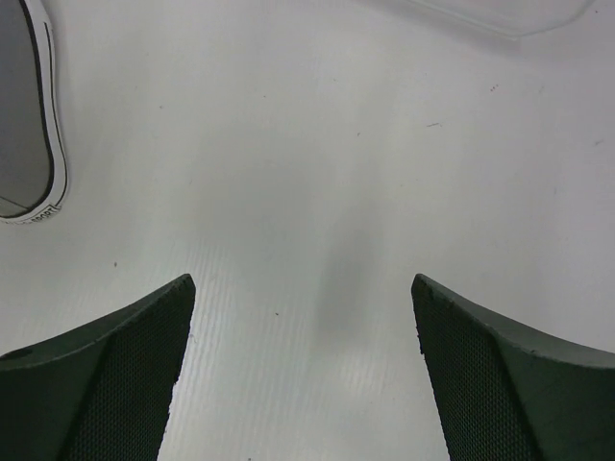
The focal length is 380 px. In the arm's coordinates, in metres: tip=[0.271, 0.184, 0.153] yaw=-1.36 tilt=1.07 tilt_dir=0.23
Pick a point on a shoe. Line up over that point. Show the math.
Shoe: pixel (33, 162)
Spot straight below the gripper: (309, 296)
Gap right in the image ≈ -0.218 m
Gap up in the image ≈ 0.104 m
Image right, in the arm's axes = (cos(yaw), sin(yaw)) = (cos(-1.36), sin(-1.36)) = (0.209, -0.978)
Image up, in the arm's axes = (-sin(yaw), cos(yaw)) = (0.978, 0.209)
Move = gap right · image right + gap up · image up = -0.218 · (0.209, -0.978) + 0.104 · (0.978, 0.209) = (0.056, 0.235) m
Target = tip + move = (0.271, 0.184) + (0.056, 0.235) = (0.327, 0.419) m
Distance to move = √(0.056² + 0.235²) = 0.242 m
Lined up to begin with (within 0.02 m)? 0.242 ≥ 0.02, so no
